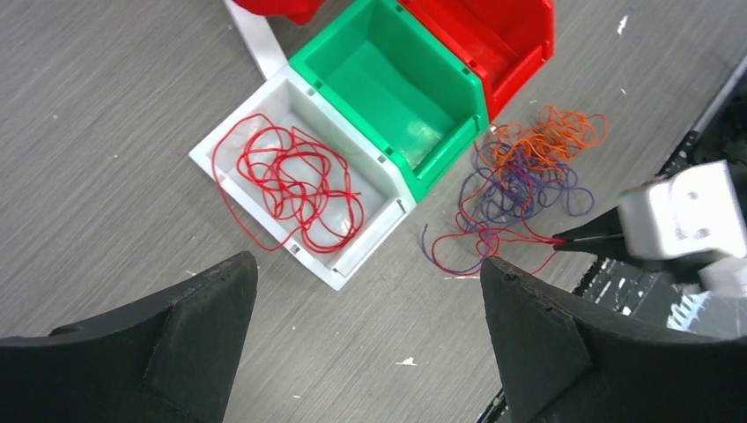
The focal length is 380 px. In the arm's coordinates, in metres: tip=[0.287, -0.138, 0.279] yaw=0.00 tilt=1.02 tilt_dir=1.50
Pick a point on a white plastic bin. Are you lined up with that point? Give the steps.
White plastic bin: at (286, 100)
Going straight down, the gripper lands at: (345, 266)
Error right in the image ≈ -0.060 m
Error up in the image ≈ 0.163 m
Image right, in the arm's axes = (cos(yaw), sin(yaw)) = (cos(0.00), sin(0.00)) = (1.000, 0.000)
Image up, in the arm's axes = (-sin(yaw), cos(yaw)) = (0.000, 1.000)
Move = error right · image right + error up · image up = -0.060 · (1.000, 0.000) + 0.163 · (0.000, 1.000) = (-0.060, 0.163) m
Target = tip + move = (0.287, -0.138) + (-0.060, 0.163) = (0.227, 0.025) m
Distance to move = √((-0.060)² + 0.163²) = 0.174 m
Lined up (within 0.02 m)? 0.174 ≥ 0.02, so no
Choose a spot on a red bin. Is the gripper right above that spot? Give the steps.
Red bin: at (496, 33)
Going straight down, the gripper lands at: (345, 266)
Error right in the image ≈ 0.181 m
Error up in the image ≈ 0.279 m
Image right, in the arm's axes = (cos(yaw), sin(yaw)) = (cos(0.00), sin(0.00)) = (1.000, 0.000)
Image up, in the arm's axes = (-sin(yaw), cos(yaw)) = (0.000, 1.000)
Move = error right · image right + error up · image up = 0.181 · (1.000, 0.000) + 0.279 · (0.000, 1.000) = (0.181, 0.279) m
Target = tip + move = (0.287, -0.138) + (0.181, 0.279) = (0.468, 0.141) m
Distance to move = √(0.181² + 0.279²) = 0.333 m
Lined up (within 0.02 m)? 0.333 ≥ 0.02, so no
